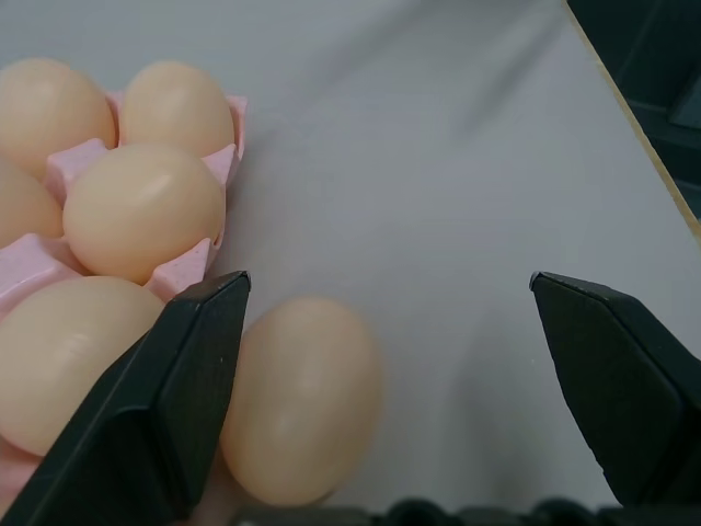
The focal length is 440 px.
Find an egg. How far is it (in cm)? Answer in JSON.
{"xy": [305, 404], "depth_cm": 8.0}
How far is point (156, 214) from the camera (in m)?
0.10
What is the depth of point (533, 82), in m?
0.20
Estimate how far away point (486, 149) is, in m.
0.17
